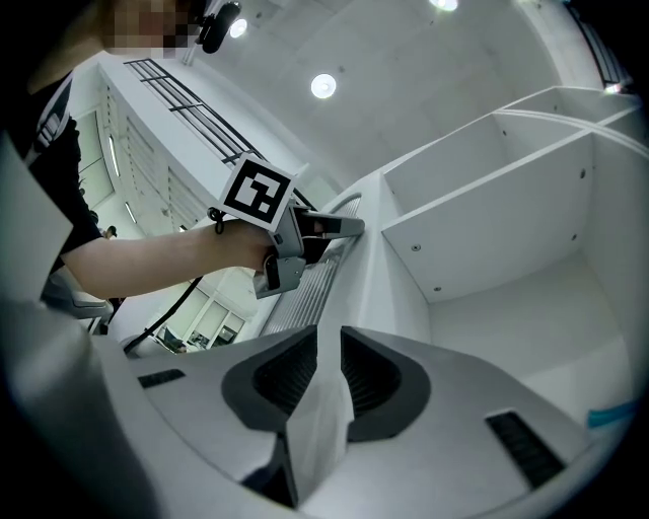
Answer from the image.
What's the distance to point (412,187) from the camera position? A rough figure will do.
~17 inches
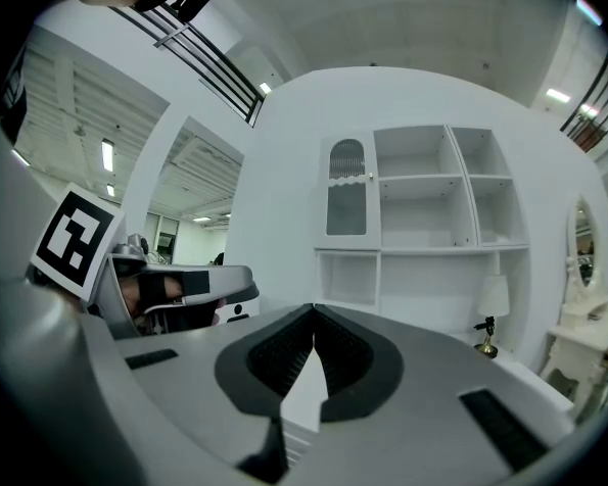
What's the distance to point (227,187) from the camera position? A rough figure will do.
~121 inches
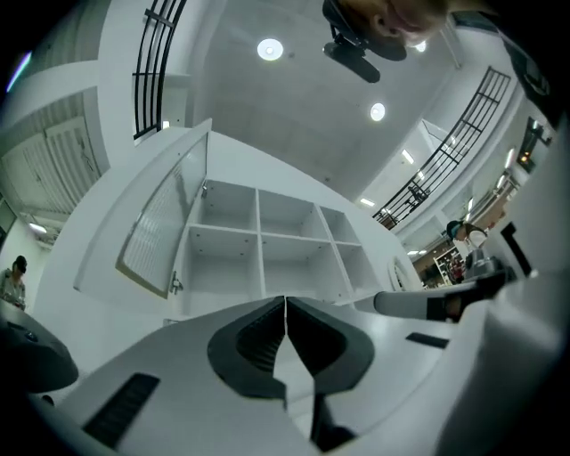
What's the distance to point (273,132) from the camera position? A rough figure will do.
~146 inches
